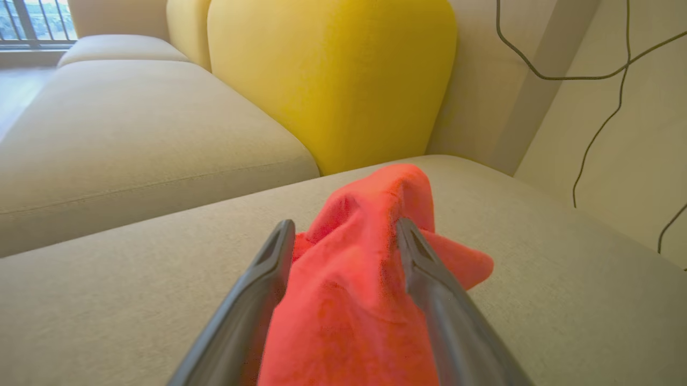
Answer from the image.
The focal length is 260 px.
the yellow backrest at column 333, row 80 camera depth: 501 millimetres
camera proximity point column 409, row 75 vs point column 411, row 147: point column 409, row 75
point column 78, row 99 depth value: 623 millimetres
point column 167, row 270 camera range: 228 millimetres
